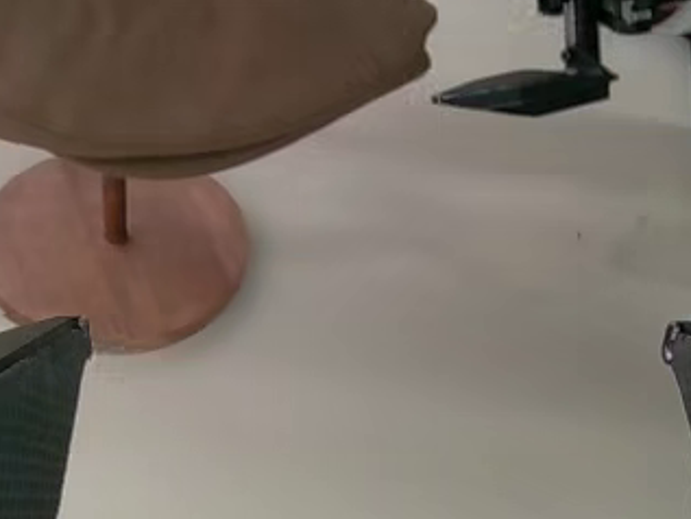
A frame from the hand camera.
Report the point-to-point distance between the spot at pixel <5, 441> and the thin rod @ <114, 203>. approximately 0.353 m
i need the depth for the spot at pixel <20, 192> approximately 0.446 m
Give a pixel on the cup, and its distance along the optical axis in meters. I don't see the cup anywhere in the frame.
